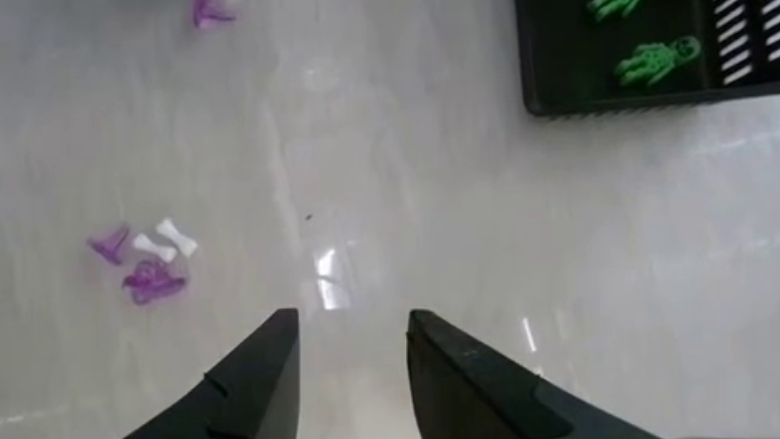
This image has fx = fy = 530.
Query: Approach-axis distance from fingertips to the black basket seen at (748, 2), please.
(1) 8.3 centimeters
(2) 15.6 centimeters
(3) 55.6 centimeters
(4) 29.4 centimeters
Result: (2)
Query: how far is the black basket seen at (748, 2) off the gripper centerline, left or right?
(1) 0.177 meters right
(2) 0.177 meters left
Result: (1)
